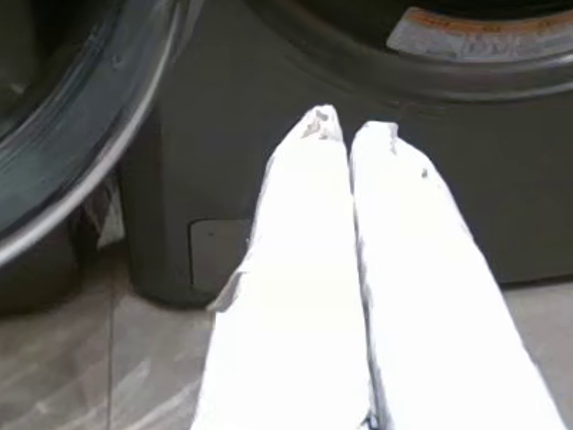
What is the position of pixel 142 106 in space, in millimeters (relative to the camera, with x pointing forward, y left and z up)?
(476, 75, 56)

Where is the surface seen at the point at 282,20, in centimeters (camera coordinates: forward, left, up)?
(73.9, 0.5, 15.4)

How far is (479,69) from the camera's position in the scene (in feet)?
2.682

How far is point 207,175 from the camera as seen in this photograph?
0.845m

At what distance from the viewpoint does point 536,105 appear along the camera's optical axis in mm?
829

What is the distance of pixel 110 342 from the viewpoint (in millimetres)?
967

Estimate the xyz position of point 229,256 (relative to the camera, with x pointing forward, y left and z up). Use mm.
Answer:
(927, 59, -40)

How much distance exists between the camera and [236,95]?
0.779m

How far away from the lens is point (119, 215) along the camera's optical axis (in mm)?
1001

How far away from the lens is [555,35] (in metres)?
0.815

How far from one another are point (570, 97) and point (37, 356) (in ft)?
1.884

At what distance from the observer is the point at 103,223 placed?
1.003 m

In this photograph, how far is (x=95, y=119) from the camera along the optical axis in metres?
0.486
